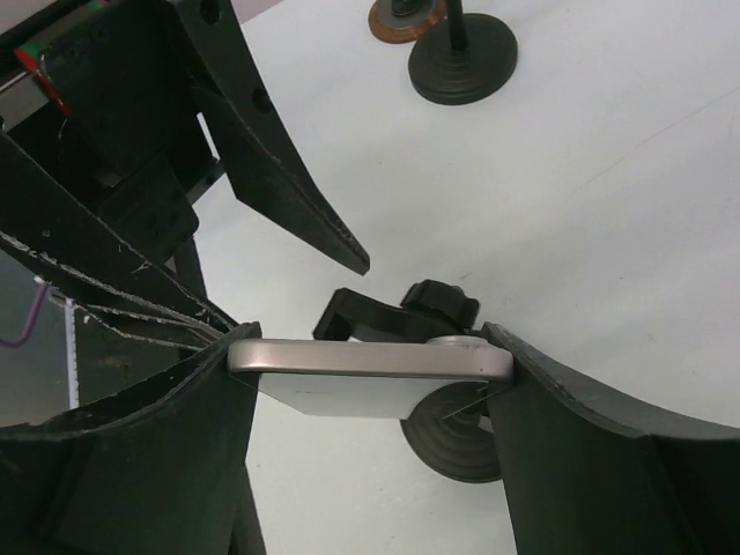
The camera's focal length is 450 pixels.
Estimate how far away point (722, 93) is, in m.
0.38
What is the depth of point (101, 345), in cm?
47.0
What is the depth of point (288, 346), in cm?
10.2
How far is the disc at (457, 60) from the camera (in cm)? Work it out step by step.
Actual size ~ 11.1 cm
Edges: (409, 74), (516, 44)
Apparent size = sqrt((516 - 409)**2 + (74 - 44)**2) = 111 px
Depth = focal length * actual size / apparent size = 450 * 11.1 / 111 = 45.0 cm
